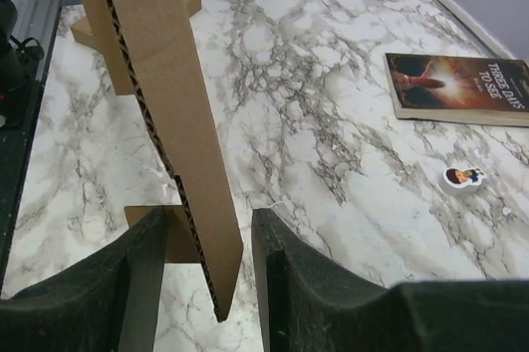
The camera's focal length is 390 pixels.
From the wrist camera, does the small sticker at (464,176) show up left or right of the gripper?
right
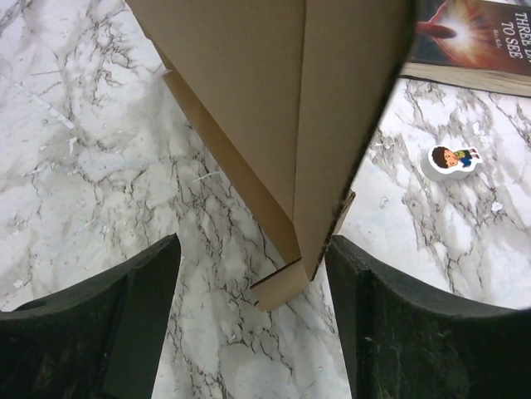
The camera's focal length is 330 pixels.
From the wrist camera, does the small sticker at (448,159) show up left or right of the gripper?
right
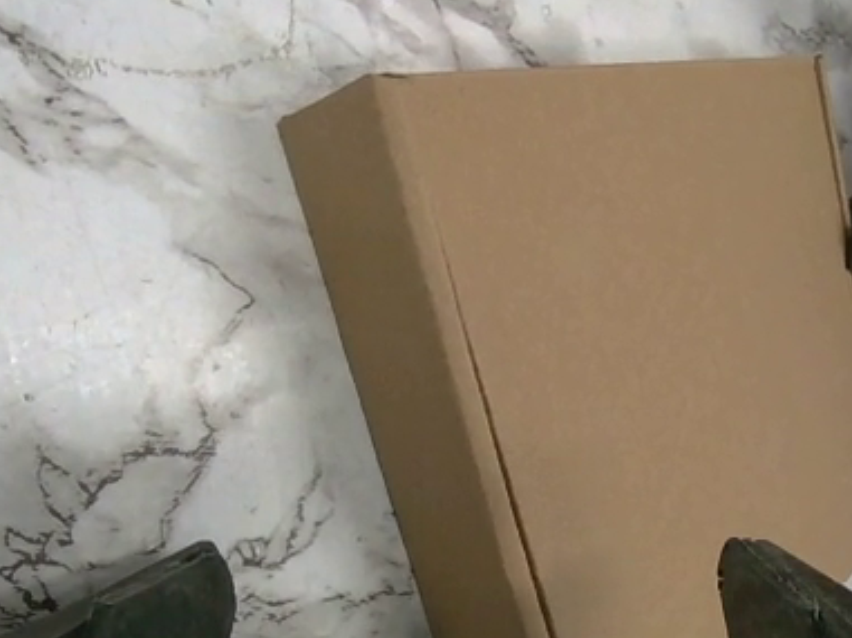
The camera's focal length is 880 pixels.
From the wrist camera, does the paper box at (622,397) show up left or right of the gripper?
right
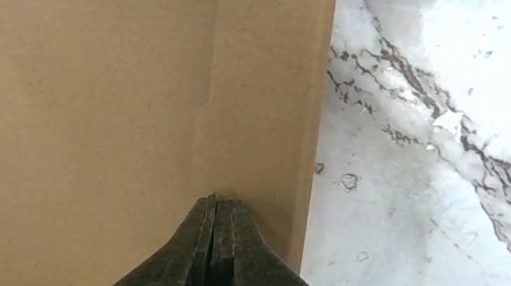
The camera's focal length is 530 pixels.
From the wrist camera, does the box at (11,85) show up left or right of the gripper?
left
